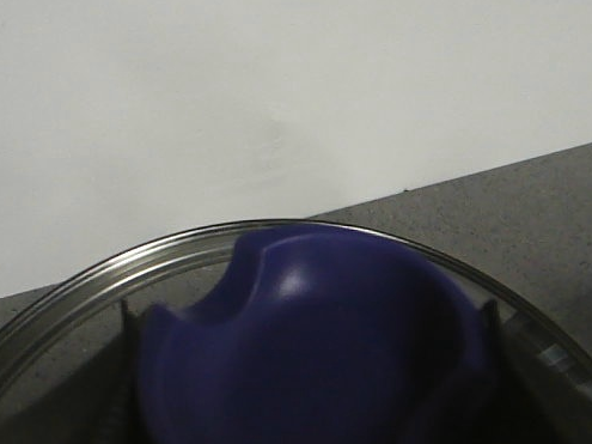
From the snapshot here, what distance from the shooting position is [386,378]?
108mm

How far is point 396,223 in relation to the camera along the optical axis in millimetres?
494

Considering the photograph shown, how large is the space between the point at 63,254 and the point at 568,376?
369mm

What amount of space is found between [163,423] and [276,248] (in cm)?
3.9

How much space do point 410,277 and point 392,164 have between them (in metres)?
0.394

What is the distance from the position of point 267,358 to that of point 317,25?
314 mm

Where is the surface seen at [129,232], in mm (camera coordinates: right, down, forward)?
(-115, 7, 415)

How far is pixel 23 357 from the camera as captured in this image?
0.154 metres

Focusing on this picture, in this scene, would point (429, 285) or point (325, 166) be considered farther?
point (325, 166)

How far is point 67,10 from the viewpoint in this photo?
0.312 m

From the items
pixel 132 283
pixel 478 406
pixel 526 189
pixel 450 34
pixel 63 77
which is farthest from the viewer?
pixel 526 189

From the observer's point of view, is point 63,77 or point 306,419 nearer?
point 306,419

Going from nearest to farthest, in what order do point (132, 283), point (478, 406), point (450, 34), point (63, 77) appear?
point (478, 406) → point (132, 283) → point (63, 77) → point (450, 34)

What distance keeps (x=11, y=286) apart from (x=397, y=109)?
0.992 ft

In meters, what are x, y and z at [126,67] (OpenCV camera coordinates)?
(-0.098, -0.089, 0.341)

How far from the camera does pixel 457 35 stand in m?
0.441

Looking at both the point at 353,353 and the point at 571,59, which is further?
the point at 571,59

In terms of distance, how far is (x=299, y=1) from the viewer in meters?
0.366

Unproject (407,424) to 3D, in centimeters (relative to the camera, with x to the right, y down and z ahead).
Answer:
(1.8, 3.3, 9.8)

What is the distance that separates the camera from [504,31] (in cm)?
46.1

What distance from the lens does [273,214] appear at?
47.0 centimetres

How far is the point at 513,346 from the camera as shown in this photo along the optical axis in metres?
0.101

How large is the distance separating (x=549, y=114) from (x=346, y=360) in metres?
0.523
